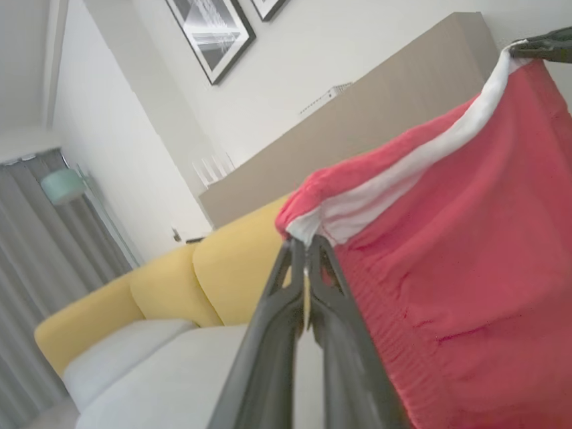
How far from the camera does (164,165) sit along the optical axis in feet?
6.43

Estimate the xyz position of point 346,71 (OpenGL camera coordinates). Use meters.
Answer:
(0.234, 0.556, -1.260)

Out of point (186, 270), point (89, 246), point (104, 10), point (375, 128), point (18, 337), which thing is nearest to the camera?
point (375, 128)

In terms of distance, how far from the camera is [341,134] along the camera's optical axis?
107.1cm

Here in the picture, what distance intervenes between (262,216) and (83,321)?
6.491 feet

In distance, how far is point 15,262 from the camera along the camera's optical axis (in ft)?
9.44

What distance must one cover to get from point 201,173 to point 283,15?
36.21 inches

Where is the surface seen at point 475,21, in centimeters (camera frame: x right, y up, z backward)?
(52.0, 53.0, -85.7)

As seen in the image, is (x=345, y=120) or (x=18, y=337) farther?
(x=18, y=337)

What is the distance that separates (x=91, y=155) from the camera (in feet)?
9.14

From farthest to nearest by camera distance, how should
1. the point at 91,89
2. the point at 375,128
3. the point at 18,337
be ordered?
the point at 18,337 > the point at 91,89 > the point at 375,128

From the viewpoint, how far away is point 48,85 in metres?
2.64

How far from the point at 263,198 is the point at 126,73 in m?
1.11

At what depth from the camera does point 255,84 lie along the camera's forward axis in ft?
5.25

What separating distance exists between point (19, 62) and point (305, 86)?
2.32 m

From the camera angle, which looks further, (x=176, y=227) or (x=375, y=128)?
(x=176, y=227)

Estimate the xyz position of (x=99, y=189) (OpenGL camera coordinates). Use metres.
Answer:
(-1.678, 0.228, -3.018)

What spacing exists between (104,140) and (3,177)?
1.36 m

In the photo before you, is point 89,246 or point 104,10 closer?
point 104,10

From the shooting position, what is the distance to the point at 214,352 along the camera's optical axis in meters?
1.01

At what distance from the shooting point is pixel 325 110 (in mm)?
1075

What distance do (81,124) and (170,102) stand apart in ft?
3.81

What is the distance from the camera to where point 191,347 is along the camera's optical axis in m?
1.17
